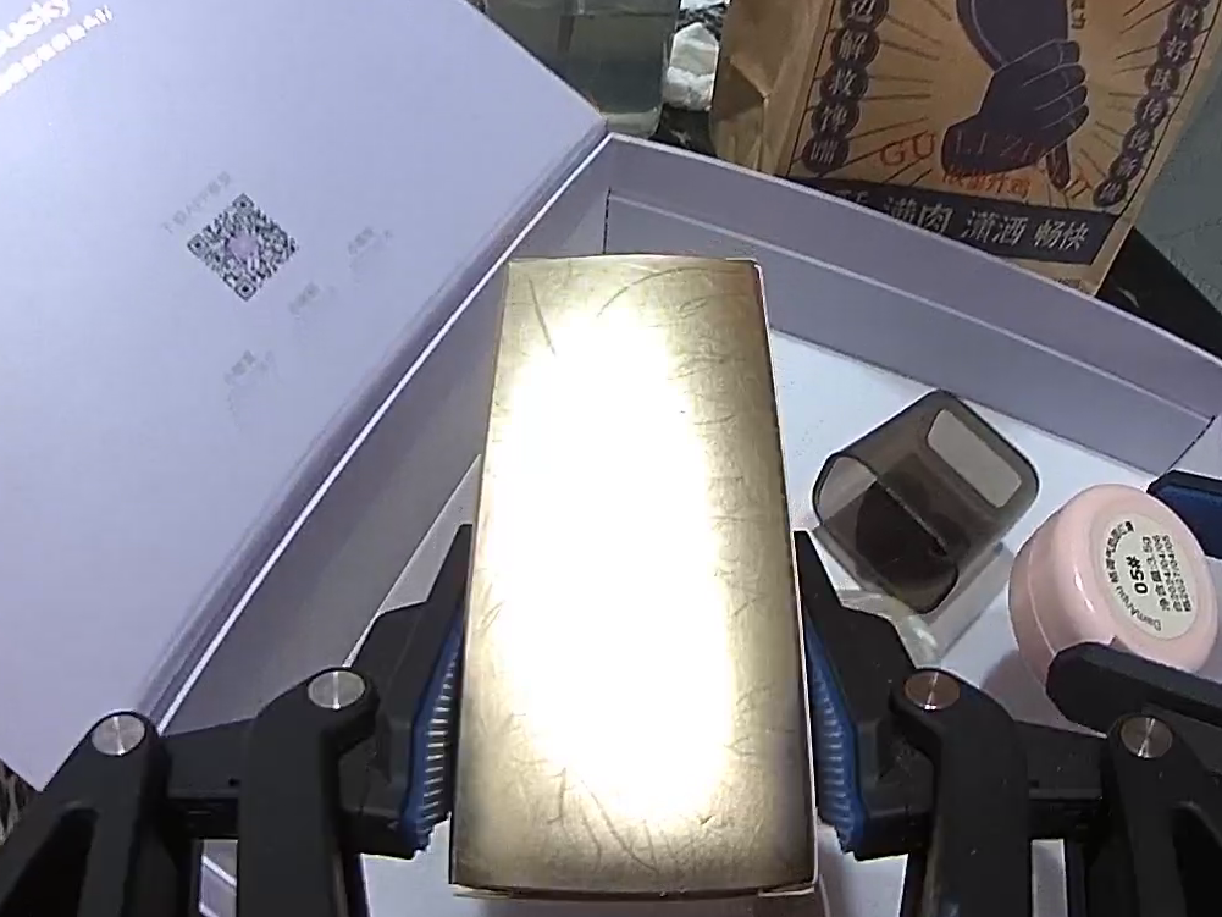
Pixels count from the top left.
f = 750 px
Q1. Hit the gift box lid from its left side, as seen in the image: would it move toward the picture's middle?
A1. yes

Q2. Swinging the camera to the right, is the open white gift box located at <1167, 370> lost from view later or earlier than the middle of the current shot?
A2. later

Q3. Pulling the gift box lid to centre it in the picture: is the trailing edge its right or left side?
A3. left

